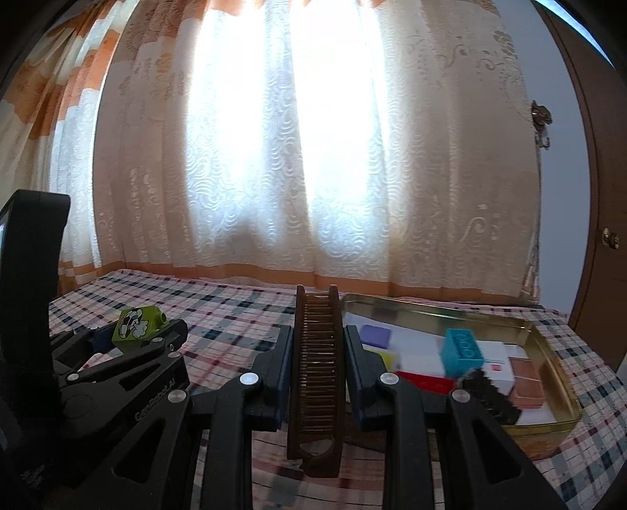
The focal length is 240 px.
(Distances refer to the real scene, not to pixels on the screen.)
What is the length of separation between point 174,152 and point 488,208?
0.646 meters

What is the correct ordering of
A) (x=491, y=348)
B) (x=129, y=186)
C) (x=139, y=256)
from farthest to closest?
(x=139, y=256), (x=129, y=186), (x=491, y=348)

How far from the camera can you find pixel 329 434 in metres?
0.084

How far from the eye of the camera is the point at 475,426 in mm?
52

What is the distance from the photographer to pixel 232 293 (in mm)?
458

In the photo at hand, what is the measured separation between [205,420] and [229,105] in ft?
1.749

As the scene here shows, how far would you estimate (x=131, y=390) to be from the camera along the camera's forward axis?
6.8cm

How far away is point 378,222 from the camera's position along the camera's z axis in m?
0.405

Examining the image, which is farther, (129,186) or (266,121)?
(129,186)

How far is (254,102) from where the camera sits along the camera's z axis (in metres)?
0.377

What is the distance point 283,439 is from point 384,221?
36.1 cm

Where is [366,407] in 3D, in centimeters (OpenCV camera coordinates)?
(1.7, 4.5, 6.9)

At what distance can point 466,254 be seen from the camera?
1.282 feet

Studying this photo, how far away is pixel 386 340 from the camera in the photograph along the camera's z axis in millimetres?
273

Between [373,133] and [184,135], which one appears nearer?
[373,133]

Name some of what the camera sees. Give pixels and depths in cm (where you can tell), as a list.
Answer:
- gold metal tin [549, 428]
- purple block [376, 335]: 28.5 cm
- brown comb [318, 368]: 10.1 cm
- red block [423, 383]
- teal block [462, 351]: 20.6 cm

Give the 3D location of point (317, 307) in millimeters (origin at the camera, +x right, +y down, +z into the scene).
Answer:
(1, 19, 127)

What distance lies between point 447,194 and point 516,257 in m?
0.210
